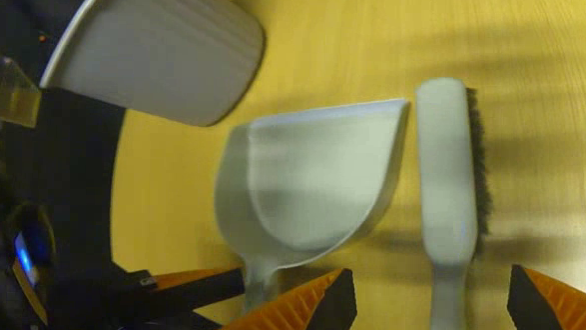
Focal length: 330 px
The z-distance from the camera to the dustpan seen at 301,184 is 27.5cm.
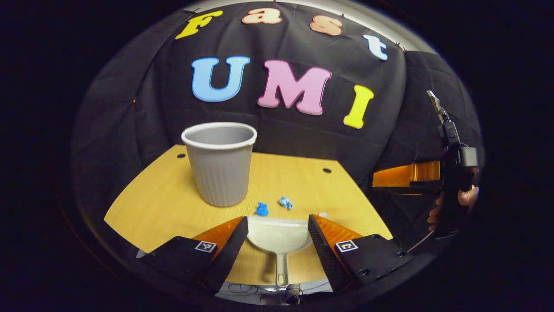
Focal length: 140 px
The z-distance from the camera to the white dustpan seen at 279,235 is 26.4cm.
